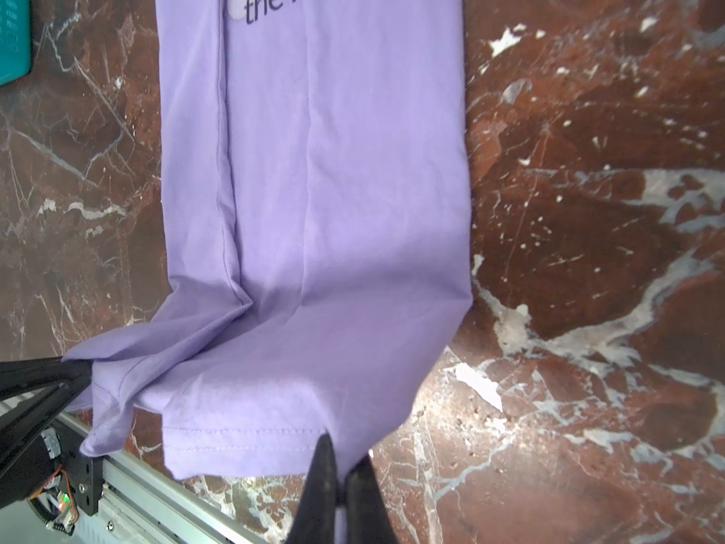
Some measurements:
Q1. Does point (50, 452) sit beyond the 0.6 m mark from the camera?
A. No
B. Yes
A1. A.

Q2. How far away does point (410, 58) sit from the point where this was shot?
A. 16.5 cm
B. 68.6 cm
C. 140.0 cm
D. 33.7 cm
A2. A.

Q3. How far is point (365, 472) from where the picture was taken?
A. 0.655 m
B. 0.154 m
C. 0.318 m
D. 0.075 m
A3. D.

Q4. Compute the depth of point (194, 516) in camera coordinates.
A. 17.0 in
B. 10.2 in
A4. B.

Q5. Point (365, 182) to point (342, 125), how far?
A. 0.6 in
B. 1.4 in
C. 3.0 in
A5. B.

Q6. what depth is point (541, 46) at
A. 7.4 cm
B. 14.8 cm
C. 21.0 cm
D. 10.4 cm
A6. B.

